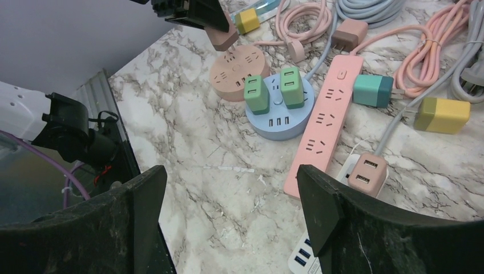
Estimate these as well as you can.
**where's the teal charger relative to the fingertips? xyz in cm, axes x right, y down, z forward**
(17.7, -8.1, 17.3)

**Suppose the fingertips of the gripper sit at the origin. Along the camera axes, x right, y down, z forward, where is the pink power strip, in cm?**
(10.5, -1.1, 17.8)

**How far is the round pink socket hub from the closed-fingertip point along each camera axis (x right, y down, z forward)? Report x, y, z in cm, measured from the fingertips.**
(0.2, -15.2, 29.6)

